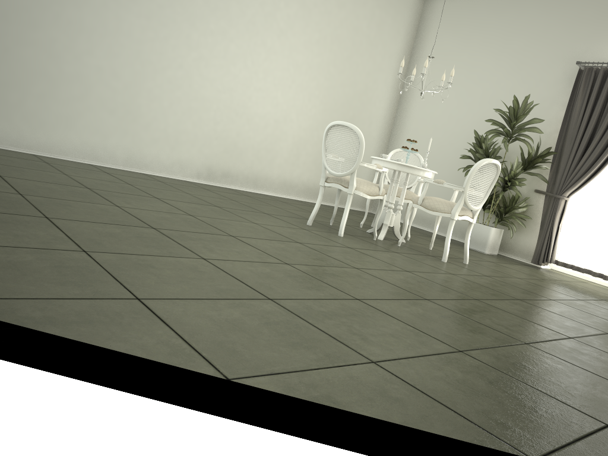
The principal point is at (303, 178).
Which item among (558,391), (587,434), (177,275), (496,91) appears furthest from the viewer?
(496,91)

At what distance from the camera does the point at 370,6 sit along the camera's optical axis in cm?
810

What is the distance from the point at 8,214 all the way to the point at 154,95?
12.1ft

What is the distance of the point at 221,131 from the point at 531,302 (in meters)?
4.30

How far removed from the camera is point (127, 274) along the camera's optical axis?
2.15m

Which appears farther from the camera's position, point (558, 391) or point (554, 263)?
point (554, 263)

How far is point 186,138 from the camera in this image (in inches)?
257

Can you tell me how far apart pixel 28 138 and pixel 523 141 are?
5.71 meters

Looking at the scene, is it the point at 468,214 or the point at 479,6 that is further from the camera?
the point at 479,6

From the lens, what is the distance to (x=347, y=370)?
5.61 feet

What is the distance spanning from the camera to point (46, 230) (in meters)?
2.53

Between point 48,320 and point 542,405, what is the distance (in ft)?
5.42

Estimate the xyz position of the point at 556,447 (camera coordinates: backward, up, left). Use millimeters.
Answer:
(-1524, -782, -735)

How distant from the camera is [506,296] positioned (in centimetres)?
390

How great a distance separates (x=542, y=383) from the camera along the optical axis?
207 centimetres

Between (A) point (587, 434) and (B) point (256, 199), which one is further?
(B) point (256, 199)

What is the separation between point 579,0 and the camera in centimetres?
696

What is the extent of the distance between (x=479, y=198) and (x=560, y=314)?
63.9 inches

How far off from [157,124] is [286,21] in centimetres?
232

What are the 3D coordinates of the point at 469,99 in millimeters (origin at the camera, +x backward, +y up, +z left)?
(-7950, 1198, -2508)

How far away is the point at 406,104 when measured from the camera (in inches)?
347

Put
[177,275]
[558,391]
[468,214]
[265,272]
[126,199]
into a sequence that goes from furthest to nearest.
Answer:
[468,214] > [126,199] > [265,272] > [177,275] > [558,391]

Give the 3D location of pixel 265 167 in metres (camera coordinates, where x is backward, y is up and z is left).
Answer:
(-7.38, 0.16, 0.55)
